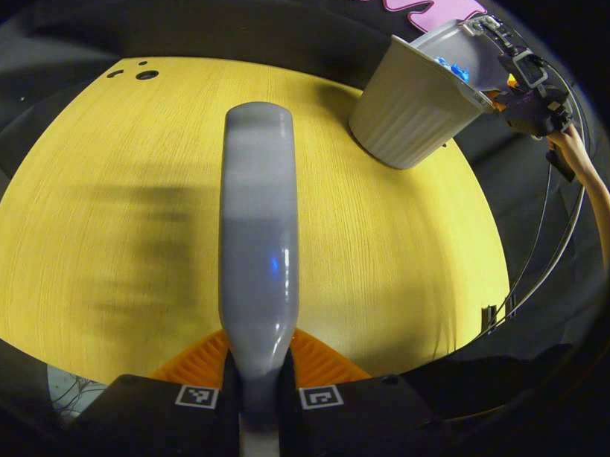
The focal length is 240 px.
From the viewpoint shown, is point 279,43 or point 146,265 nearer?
point 146,265

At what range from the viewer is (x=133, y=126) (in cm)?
27.3

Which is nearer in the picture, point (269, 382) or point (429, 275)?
point (269, 382)

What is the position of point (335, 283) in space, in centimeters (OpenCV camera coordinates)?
(3.9, 7.7, 28.6)

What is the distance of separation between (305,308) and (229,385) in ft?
0.621

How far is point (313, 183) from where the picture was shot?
34.1 cm

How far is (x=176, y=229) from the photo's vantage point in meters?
0.240

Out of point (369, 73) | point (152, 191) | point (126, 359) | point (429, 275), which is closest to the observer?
point (126, 359)

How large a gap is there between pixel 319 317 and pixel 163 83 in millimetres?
546

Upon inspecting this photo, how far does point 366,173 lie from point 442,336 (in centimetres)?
34.1

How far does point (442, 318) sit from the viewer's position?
0.327m

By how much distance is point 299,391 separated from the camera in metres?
0.072

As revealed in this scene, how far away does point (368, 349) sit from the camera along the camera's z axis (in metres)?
0.263

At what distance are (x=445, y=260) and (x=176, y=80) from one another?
2.165ft

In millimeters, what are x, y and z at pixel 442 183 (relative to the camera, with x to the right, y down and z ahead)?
(326, -112, 485)

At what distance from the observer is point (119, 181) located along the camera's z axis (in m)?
0.233

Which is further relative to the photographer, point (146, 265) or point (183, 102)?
point (183, 102)

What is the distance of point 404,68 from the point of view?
0.841 ft

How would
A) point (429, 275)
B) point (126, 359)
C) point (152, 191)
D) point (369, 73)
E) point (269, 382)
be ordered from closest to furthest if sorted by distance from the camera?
point (269, 382) → point (126, 359) → point (152, 191) → point (429, 275) → point (369, 73)

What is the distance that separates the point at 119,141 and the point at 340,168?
35.7 centimetres

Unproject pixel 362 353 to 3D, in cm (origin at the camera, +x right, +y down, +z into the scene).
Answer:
(8.0, 17.6, 25.8)

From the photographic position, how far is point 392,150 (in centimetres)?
38.7

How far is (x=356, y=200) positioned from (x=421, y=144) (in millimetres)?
168
